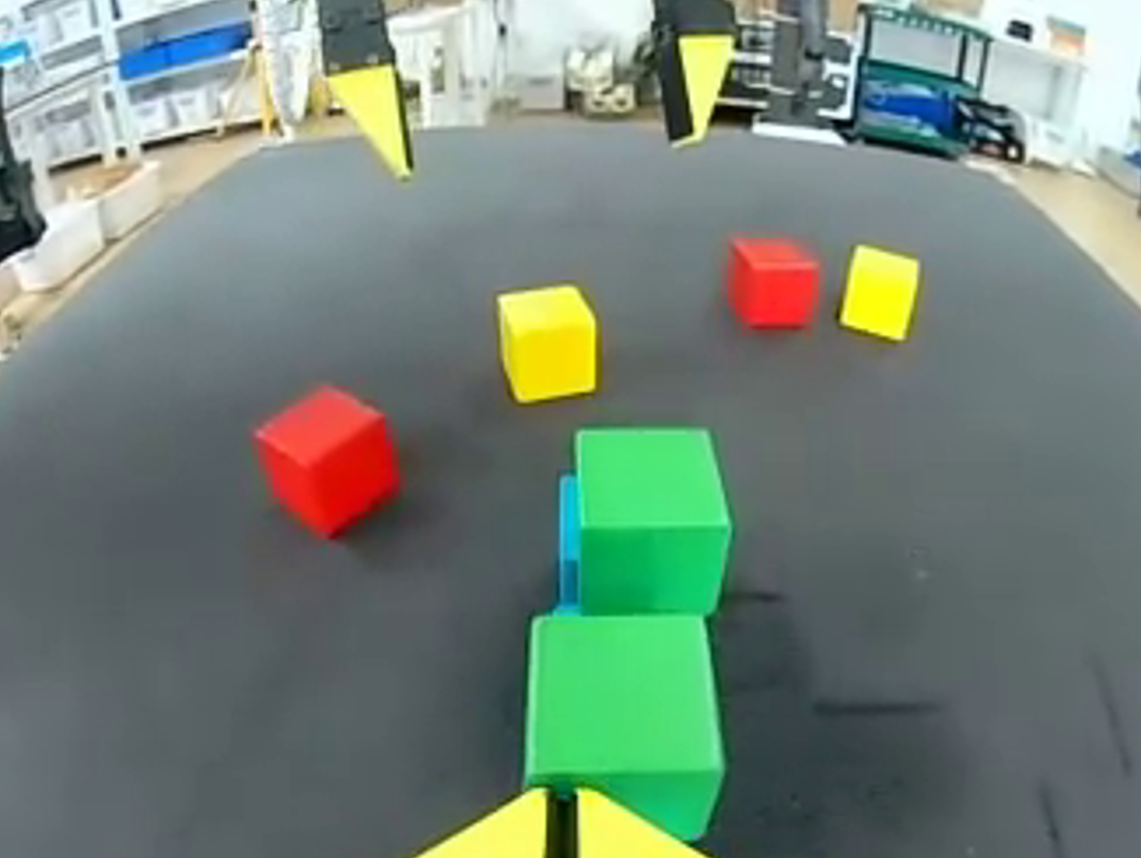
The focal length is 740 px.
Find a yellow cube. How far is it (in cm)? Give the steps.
Pixel: (547, 327)
Edge pixels: (501, 348), (595, 340)
Size in pixels = √((595 − 501)² + (348 − 340)²) = 94 px
Physical size ≈ 3.4 cm
Depth = focal length × physical size ÷ size in pixels = 740 × 3.4 ÷ 94 = 26.8 cm
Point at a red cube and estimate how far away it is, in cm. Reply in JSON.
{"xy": [330, 457], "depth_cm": 20.7}
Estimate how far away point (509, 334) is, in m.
0.257
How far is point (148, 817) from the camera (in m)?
0.152
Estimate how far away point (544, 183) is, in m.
0.447
